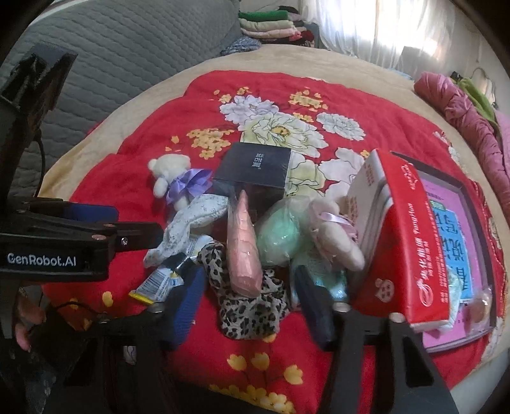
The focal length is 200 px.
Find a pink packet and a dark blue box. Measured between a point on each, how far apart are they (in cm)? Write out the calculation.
Pink packet: pixel (244, 242), depth ≈ 14.8 cm
Dark blue box: pixel (255, 169), depth ≈ 19.5 cm
Difference in the image plane ≈ 6.8 cm
Depth difference = 19.5 − 14.8 = 4.7 cm
Total distance = √(difference in the image plane² + depth difference²) = √(6.8² + 4.7²) = 8.3 cm
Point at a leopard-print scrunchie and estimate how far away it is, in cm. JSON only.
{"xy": [249, 315], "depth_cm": 15.0}
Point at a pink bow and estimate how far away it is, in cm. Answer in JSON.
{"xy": [331, 217], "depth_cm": 14.3}
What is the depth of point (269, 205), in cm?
19.5
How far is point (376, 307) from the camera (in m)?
0.110
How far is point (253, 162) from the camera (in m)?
0.203
